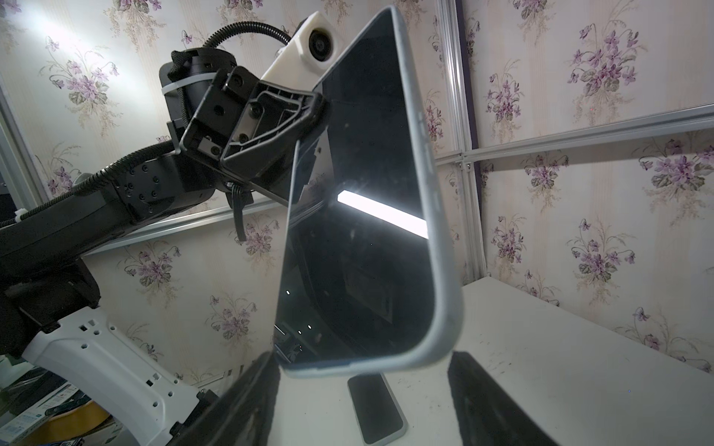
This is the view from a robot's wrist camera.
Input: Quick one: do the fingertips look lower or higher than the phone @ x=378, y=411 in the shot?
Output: Higher.
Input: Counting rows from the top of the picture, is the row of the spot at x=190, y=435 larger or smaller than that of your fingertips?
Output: Larger.
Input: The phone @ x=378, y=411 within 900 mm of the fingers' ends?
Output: Yes.
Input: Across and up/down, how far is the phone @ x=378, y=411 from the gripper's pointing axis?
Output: 32 mm to the right and 400 mm down.
